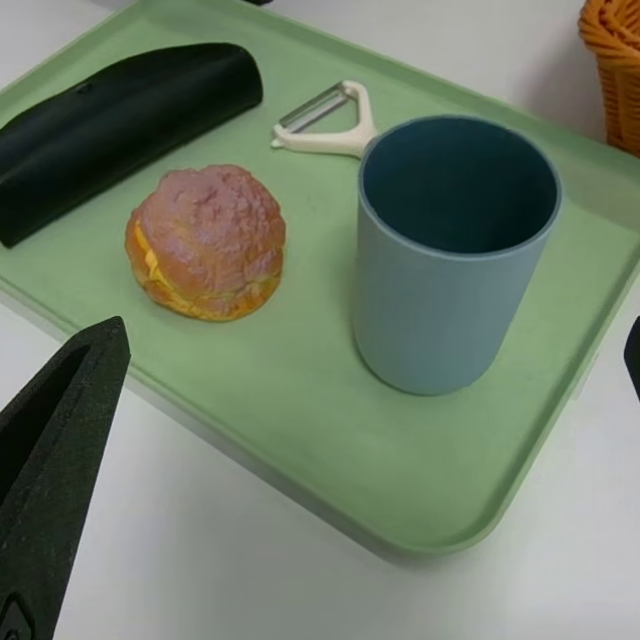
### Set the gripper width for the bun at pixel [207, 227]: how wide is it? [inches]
About 2.9 in.

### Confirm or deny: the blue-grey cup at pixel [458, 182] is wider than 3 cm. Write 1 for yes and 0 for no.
1

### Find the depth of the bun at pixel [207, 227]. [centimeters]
About 28.6 cm.

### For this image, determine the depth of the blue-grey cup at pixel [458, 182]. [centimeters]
About 26.6 cm.

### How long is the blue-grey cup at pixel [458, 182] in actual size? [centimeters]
About 11.4 cm.

